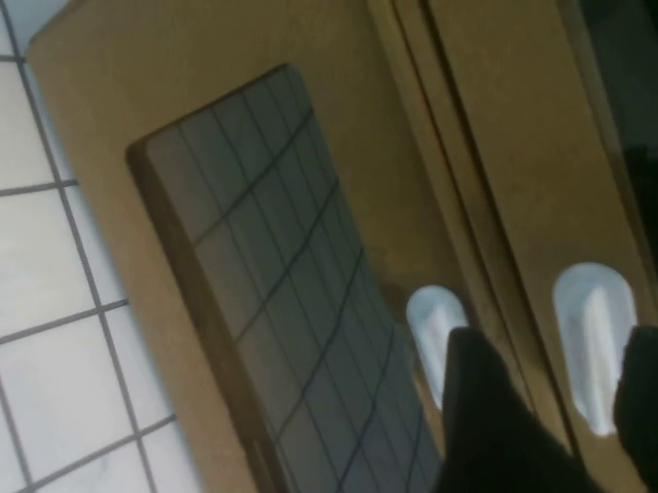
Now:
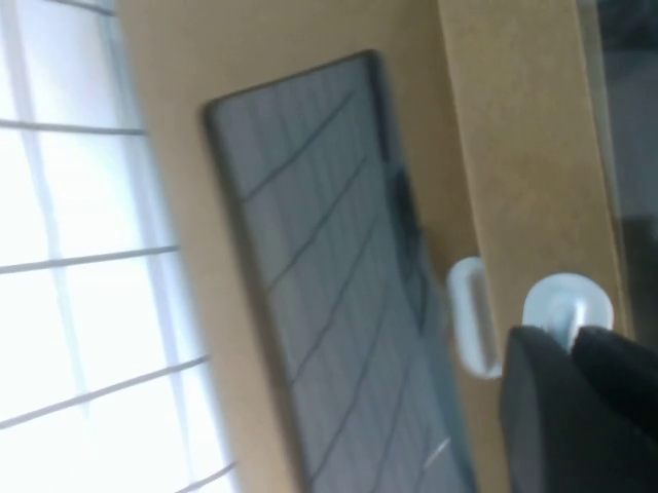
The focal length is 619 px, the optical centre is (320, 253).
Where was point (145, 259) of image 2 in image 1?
[94, 319]
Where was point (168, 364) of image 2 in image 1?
[132, 429]
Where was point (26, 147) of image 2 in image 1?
out of view
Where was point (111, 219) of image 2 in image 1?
[48, 283]
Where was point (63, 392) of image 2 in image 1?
[10, 483]
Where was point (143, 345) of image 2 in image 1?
[102, 414]
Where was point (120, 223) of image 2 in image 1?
[60, 285]
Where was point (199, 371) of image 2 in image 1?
[174, 428]
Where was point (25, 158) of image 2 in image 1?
out of view
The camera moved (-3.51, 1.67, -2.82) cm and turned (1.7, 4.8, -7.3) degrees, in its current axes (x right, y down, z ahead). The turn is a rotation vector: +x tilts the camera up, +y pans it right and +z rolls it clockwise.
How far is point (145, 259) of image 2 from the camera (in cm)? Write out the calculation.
Match in image 1: (94, 319)
Lens distortion: small
Without the rotation = (94, 319) rotated by (-1.7, -4.8, 7.3) degrees = (24, 306)
Shift in x = 24 - 145 = -121 px
Pixels from centre = 24 - 320 = -296 px
Depth = (focal length * move right - pixels from centre * move ahead) / shift = (619 * (-3.51) - (-296) * (-2.82)) / (-121) = (-2172.69 - 834.72) / (-121) = -3007.41 / (-121) = 24.9 cm
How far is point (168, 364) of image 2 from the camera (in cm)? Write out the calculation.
Match in image 1: (132, 429)
Lens distortion: small
Without the rotation = (132, 429) rotated by (-1.7, -4.8, 7.3) degrees = (49, 425)
Shift in x = 49 - 168 = -119 px
Pixels from centre = 49 - 320 = -271 px
Depth = (focal length * move right - pixels from centre * move ahead) / shift = (619 * (-3.51) - (-271) * (-2.82)) / (-119) = (-2172.69 - 764.22) / (-119) = -2936.91 / (-119) = 24.7 cm
